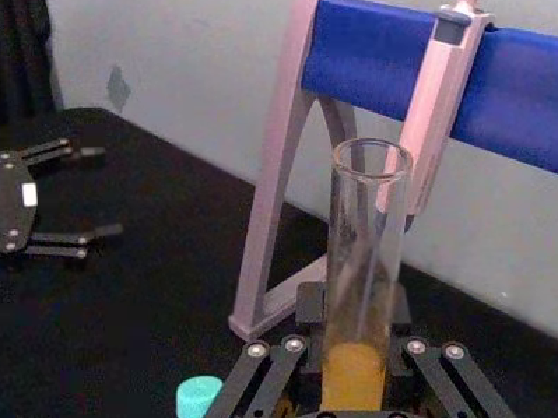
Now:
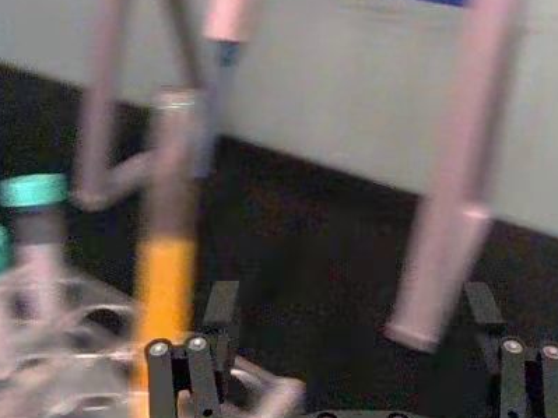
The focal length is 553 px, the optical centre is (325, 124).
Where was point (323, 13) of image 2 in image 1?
hidden
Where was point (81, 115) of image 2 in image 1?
[238, 211]
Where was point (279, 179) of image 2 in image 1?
[436, 317]
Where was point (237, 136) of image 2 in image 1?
hidden
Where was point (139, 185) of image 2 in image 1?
[291, 311]
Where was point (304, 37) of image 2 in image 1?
[473, 165]
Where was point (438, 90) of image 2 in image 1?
out of view
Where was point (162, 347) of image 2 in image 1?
out of view
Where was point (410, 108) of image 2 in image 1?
out of view
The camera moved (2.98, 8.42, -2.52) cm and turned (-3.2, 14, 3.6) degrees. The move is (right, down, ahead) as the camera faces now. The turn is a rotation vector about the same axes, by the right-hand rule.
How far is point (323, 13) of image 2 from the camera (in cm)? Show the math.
Match in image 1: hidden, so can't triangulate
Depth by eye: about 49.1 cm
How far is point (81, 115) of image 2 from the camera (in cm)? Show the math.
Match in image 1: (238, 211)
Lens distortion: small
With the camera's turn undone = (238, 211) rotated by (3.2, -14, -3.6) degrees = (98, 195)
Shift in y = 195 - 115 = 80 px
Pixels from centre = 195 - 124 = 71 px
Depth = (focal length * move down - pixels from centre * move ahead) / shift = (553 * 8.42 - 71 * (-2.52)) / 80 = (4656.26 - (-178.92)) / 80 = 4835.18 / 80 = 60.4 cm
